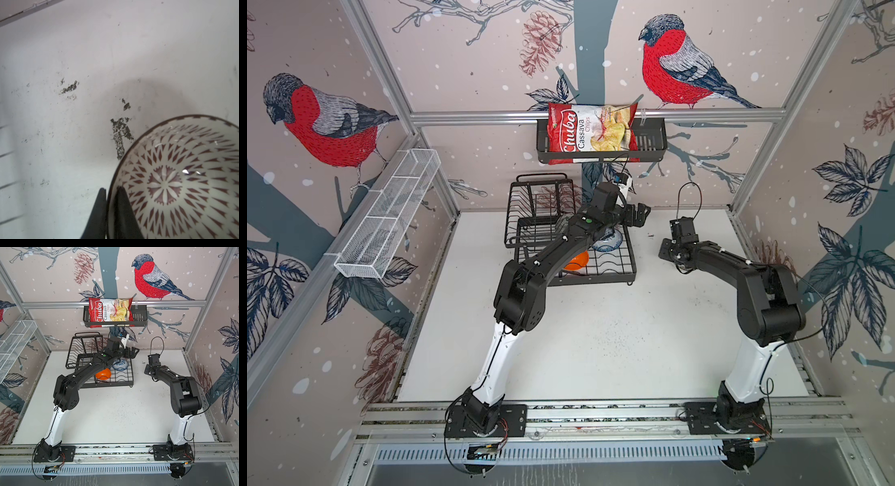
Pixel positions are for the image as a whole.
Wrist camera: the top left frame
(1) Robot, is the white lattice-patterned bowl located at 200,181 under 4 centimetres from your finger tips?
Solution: no
